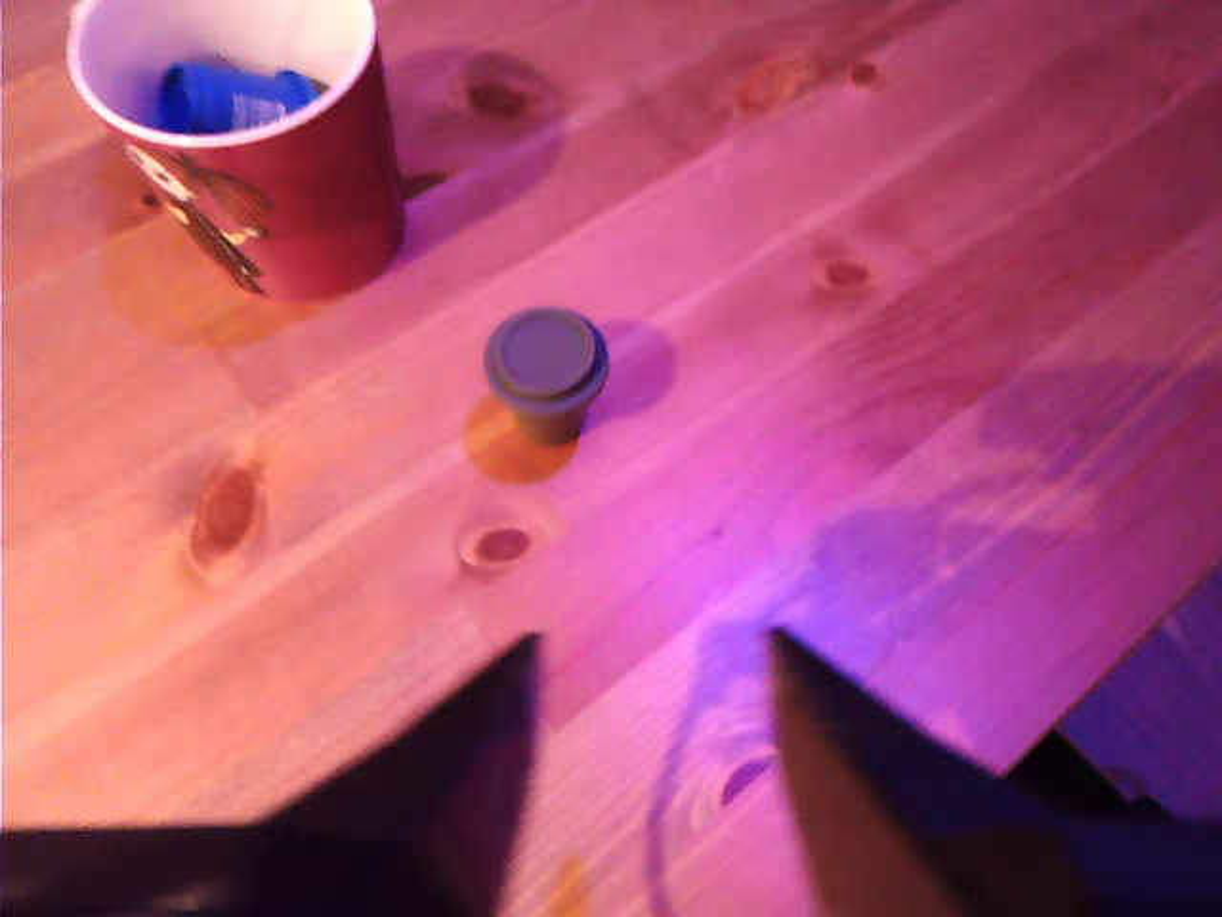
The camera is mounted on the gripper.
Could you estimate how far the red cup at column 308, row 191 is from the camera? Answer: Somewhere near 24.8 cm.
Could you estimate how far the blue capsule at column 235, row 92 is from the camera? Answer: Somewhere near 26.4 cm.
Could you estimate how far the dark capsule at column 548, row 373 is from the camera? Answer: Somewhere near 24.3 cm.
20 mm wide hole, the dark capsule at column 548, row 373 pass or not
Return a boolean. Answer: False
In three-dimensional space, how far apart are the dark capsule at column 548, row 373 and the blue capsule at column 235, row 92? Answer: roughly 13.3 cm
